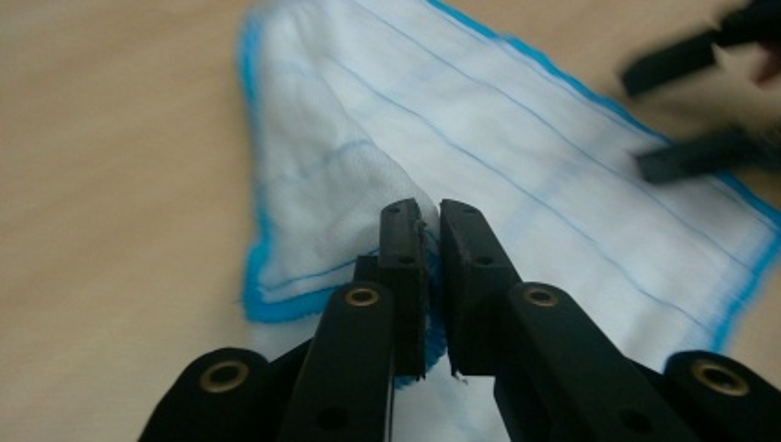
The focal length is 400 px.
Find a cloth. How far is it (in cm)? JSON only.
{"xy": [411, 105], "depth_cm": 20.9}
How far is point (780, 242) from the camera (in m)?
0.183
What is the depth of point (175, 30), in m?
0.230
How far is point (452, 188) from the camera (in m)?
0.182
